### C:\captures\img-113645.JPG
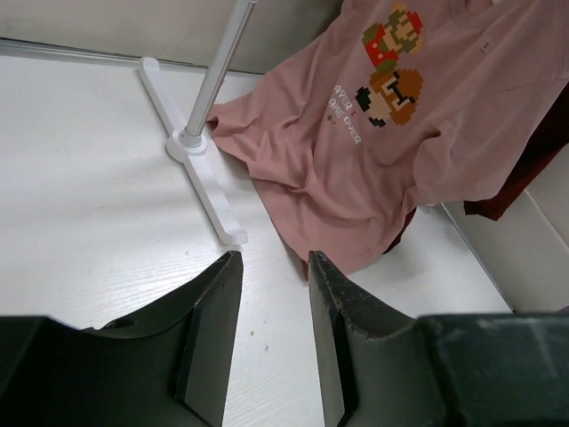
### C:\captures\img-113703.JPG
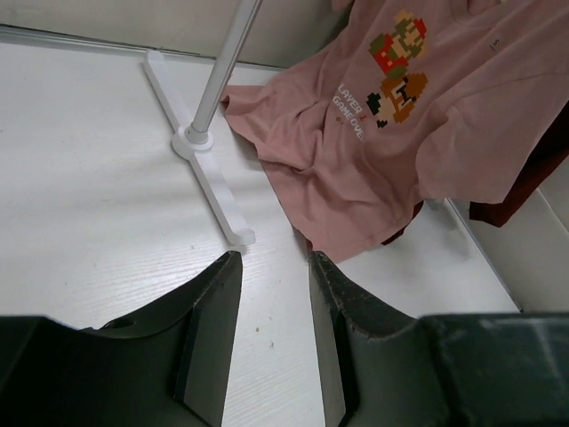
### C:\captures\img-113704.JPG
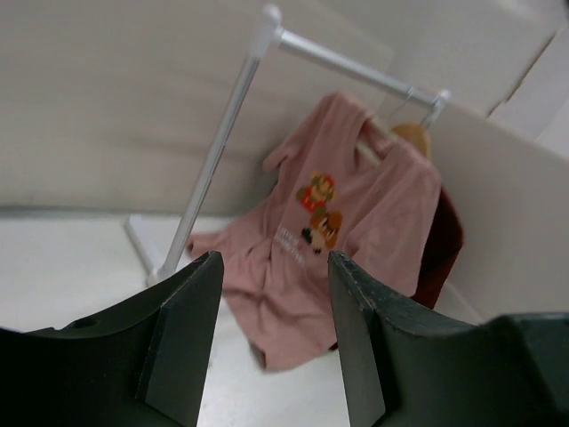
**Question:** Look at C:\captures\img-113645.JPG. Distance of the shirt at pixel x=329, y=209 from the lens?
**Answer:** 23.8in

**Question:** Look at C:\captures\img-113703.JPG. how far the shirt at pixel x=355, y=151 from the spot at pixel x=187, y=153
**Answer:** 12.2in

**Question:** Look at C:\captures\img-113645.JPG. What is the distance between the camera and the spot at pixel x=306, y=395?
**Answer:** 17.3in

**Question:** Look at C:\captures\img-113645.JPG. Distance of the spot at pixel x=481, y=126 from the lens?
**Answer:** 19.9in

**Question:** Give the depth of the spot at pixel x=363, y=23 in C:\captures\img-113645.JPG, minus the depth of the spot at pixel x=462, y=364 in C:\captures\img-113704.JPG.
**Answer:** 22.5in

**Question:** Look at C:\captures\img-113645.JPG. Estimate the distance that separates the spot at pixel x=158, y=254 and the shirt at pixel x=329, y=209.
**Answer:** 11.6in

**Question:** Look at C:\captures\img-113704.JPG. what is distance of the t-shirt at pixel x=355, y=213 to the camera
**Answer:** 29.2in

